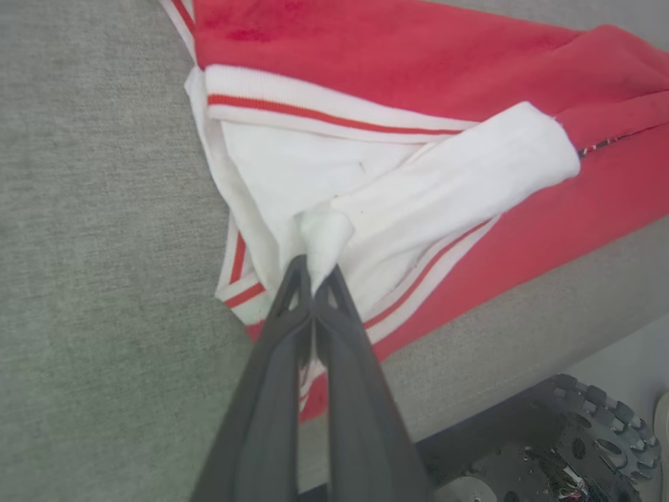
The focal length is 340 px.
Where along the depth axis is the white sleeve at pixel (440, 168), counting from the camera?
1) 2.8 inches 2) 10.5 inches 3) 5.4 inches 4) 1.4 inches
3) 5.4 inches
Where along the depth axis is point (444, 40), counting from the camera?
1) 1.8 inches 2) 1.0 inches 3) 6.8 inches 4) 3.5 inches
3) 6.8 inches
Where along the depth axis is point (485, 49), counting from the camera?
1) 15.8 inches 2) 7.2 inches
2) 7.2 inches
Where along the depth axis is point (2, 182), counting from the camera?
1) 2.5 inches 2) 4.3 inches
2) 4.3 inches
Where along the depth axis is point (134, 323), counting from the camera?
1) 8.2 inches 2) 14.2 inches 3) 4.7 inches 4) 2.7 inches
3) 4.7 inches
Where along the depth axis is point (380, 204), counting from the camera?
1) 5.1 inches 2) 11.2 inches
1) 5.1 inches
